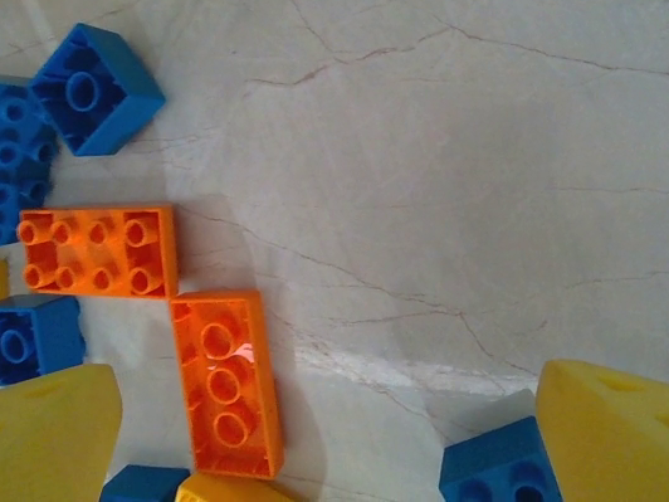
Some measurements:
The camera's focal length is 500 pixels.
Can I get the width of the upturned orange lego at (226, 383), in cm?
Something like 3.4 centimeters.
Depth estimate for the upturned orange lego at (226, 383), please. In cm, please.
Maybe 17.4 centimeters.
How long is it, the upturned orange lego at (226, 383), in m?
Looks like 0.065 meters.
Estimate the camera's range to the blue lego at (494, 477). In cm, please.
Its depth is about 13.6 centimeters.
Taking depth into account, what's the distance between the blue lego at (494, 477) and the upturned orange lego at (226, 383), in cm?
Looks like 9.1 centimeters.
